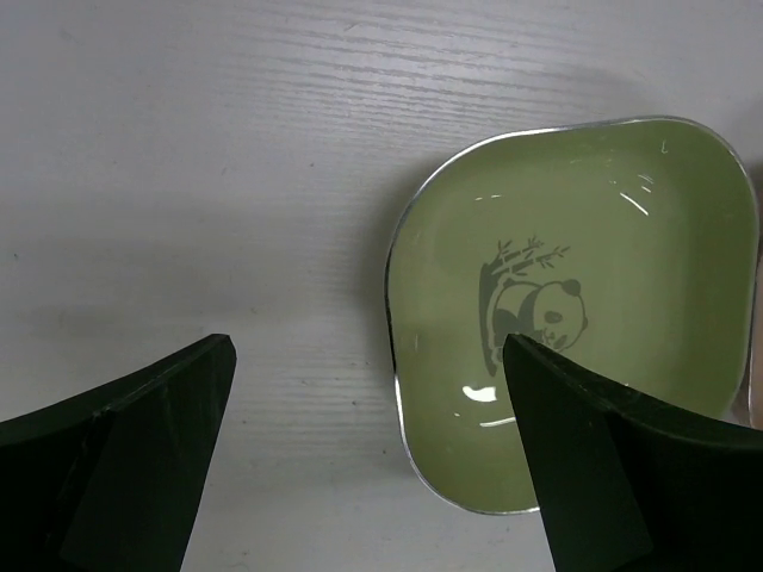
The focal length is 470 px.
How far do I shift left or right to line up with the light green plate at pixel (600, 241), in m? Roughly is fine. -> right: 0.10 meters
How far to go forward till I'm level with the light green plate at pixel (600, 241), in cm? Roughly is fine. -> 6 centimeters
